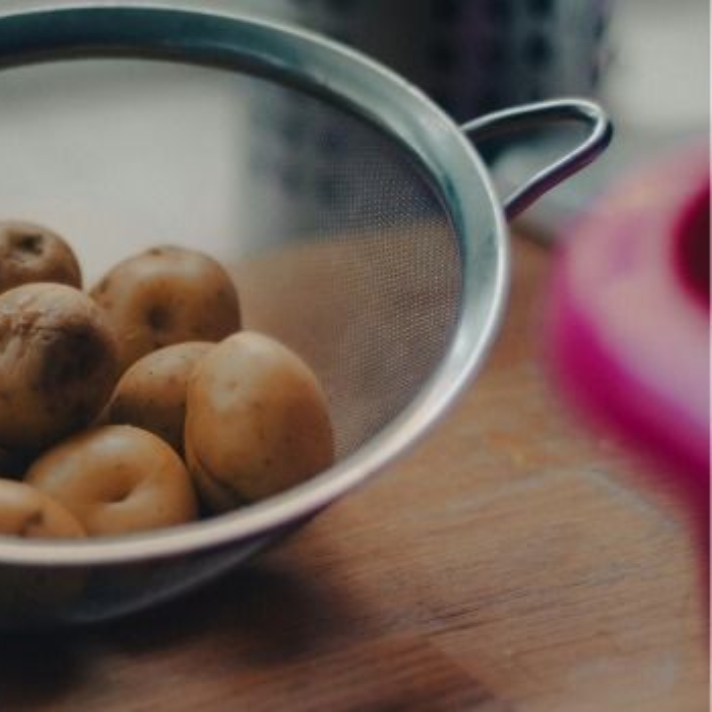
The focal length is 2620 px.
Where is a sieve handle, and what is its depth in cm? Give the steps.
Location: (542, 121)
Edge pixels: (475, 143), (613, 127)
Apparent size = sqrt((613 - 475)^2 + (143 - 127)^2) = 139 px
Physical size ≈ 3.7 cm
Depth = focal length * physical size / apparent size = 2620 * 3.7 / 139 = 69.7 cm
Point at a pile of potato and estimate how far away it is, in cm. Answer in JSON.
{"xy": [66, 393], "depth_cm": 65.5}
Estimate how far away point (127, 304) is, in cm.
71.1
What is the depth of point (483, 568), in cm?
68.8
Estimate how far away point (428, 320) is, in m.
0.71
